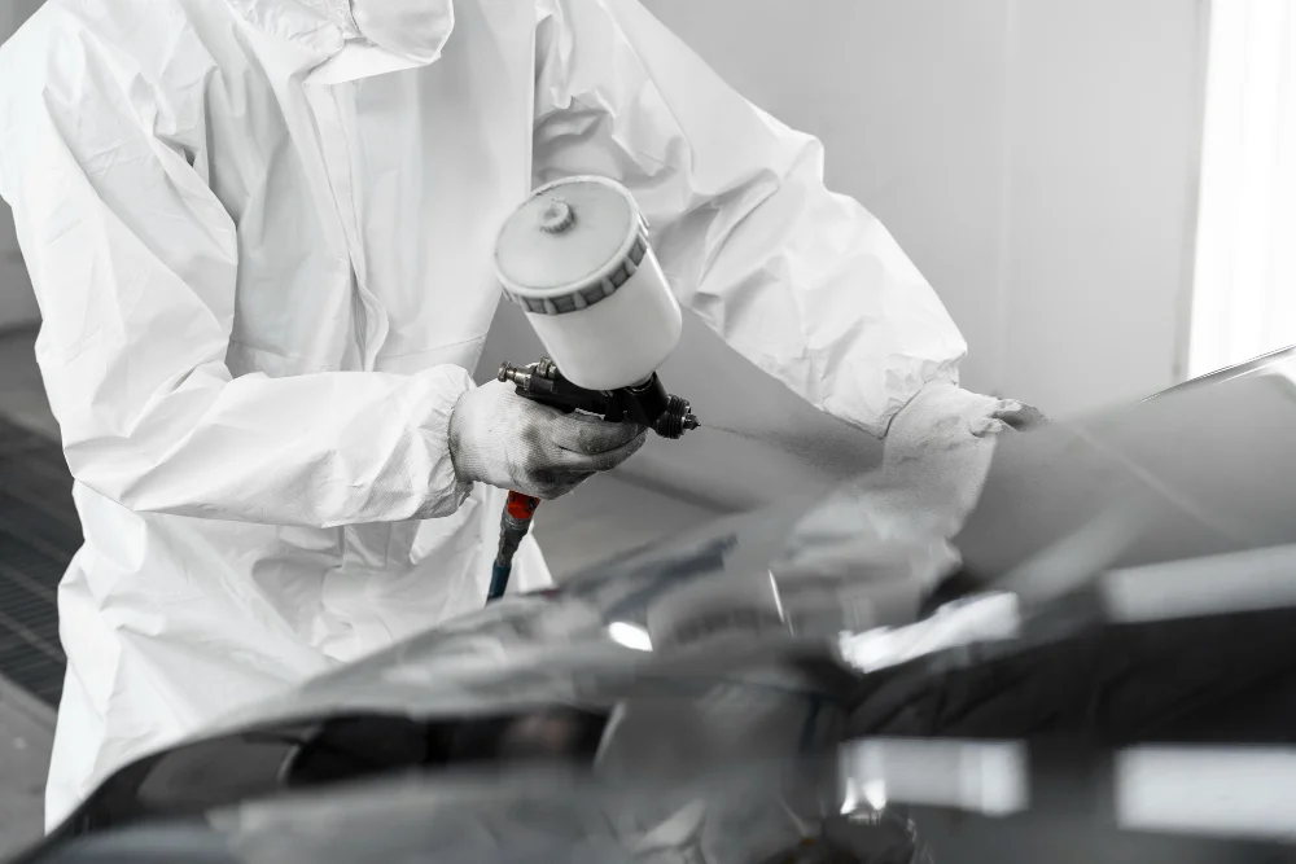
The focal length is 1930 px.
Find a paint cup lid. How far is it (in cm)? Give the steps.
Location: (570, 245)
Edges: (503, 286), (635, 205)
Size in pixels = √((635 − 503)² + (286 − 205)²) = 155 px
Physical size ≈ 9.9 cm
Depth = focal length × physical size / size in pixels = 1930 × 9.9 / 155 = 123.3 cm
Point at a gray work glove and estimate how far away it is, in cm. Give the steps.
Location: (533, 443)
Edges: (450, 433), (642, 446)
Size in pixels = √((642 − 450)² + (446 − 433)²) = 192 px
Physical size ≈ 14.1 cm
Depth = focal length × physical size / size in pixels = 1930 × 14.1 / 192 = 141.7 cm
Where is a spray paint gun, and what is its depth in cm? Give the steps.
Location: (587, 320)
Edges: (498, 596), (595, 176)
Size in pixels = √((595 − 498)² + (596 − 176)²) = 431 px
Physical size ≈ 27.9 cm
Depth = focal length × physical size / size in pixels = 1930 × 27.9 / 431 = 124.9 cm
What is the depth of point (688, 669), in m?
0.971
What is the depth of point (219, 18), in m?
1.551
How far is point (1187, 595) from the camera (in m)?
0.956
